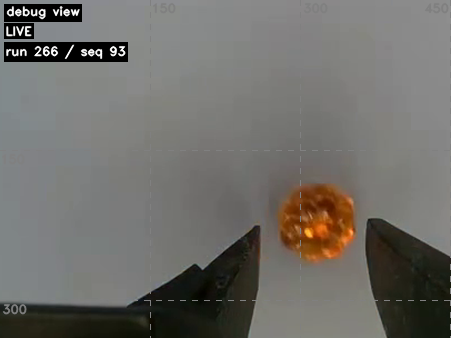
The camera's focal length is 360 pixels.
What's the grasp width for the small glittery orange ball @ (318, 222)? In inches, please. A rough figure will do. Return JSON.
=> {"estimate_in": 1}
